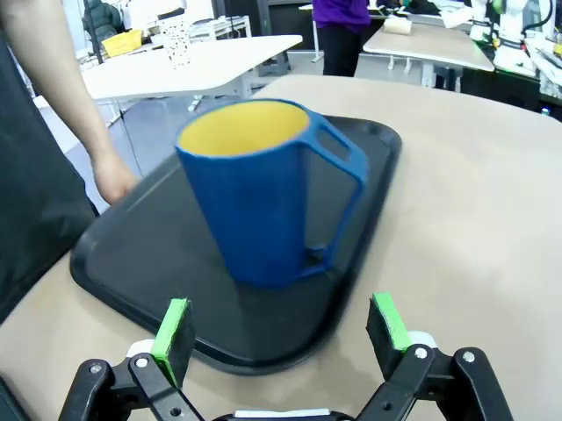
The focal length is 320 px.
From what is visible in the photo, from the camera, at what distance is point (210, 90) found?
771mm

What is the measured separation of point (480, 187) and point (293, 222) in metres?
0.231

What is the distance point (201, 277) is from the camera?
24.0 centimetres

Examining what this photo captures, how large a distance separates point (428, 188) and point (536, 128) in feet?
1.014

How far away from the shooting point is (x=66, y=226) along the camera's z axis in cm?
30.2

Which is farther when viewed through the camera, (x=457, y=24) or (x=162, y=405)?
(x=457, y=24)

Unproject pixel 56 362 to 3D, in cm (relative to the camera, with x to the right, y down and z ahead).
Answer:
(-17.7, 11.6, 18.8)

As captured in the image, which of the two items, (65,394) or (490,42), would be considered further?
(490,42)

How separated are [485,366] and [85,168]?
275.3 centimetres

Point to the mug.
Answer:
(263,189)

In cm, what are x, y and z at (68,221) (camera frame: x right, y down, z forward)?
(-24.2, 0.6, 30.7)

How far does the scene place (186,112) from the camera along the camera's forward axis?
286.7cm

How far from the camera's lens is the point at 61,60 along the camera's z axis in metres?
0.287

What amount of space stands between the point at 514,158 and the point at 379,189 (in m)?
0.217

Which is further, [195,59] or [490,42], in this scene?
[490,42]

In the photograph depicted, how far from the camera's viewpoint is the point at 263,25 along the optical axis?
4022mm

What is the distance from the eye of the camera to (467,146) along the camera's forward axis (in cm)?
35.5

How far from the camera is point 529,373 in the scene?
145mm
